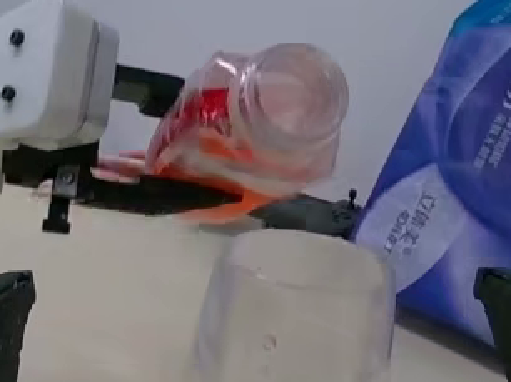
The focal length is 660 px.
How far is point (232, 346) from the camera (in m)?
0.23
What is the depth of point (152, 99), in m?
0.31
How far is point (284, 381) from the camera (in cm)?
22.3
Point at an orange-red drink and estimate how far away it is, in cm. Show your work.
Pixel: (202, 152)
Edge pixels: (216, 53), (276, 197)
Size in the image = √((276 − 216)² + (197 − 53)²) = 156 px
Actual size ≈ 6.3 cm
Distance from the camera = focal length × actual size / size in the image = 660 × 6.3 / 156 = 26.7 cm
